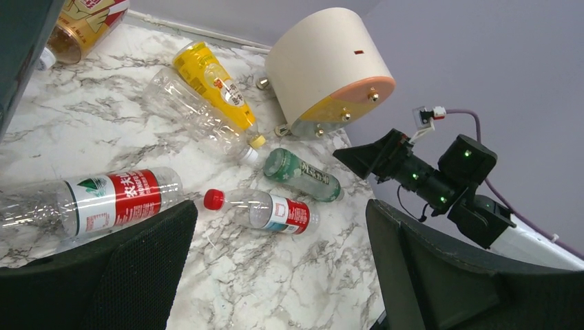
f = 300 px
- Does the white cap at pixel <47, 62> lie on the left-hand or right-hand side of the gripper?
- left
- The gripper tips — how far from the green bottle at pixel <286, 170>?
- 16.7in away.
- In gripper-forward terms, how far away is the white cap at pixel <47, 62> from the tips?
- About 9.9in, forward only.
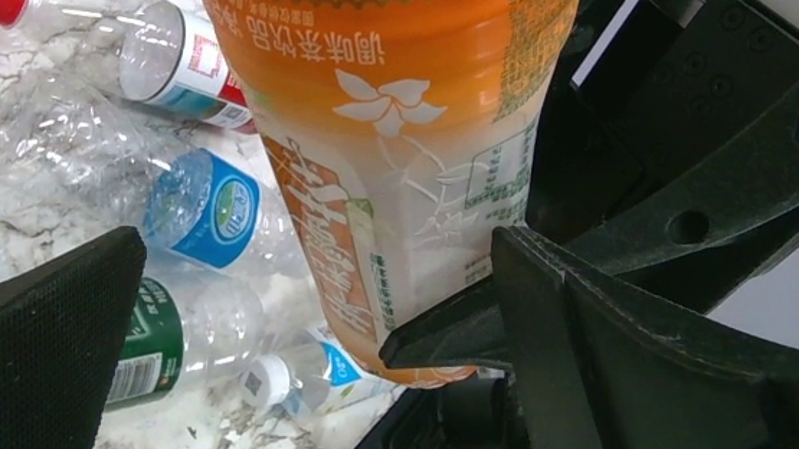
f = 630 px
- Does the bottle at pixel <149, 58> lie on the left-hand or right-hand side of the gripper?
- left
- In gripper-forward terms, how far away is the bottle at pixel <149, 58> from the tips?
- About 7.8in, forward only.
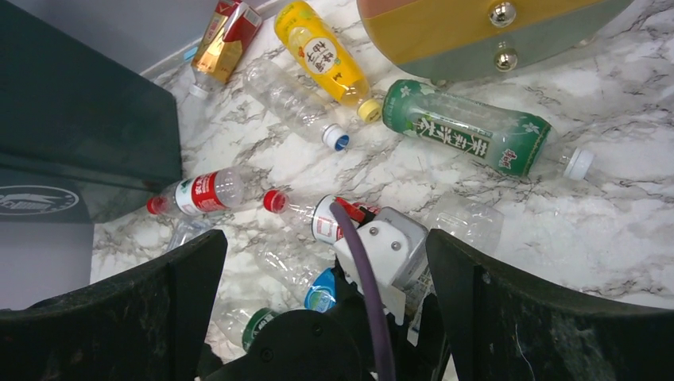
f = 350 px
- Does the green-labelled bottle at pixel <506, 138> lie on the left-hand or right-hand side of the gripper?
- right
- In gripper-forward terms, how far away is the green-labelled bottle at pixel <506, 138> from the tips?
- About 6.7in, forward only.
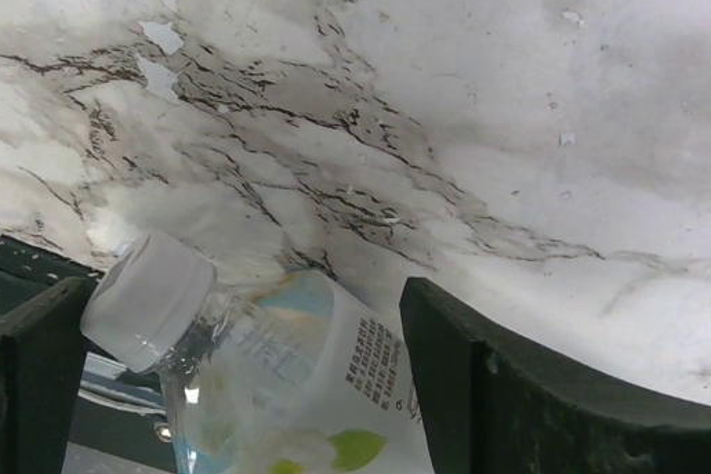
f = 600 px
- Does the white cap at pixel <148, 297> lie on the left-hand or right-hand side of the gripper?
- left
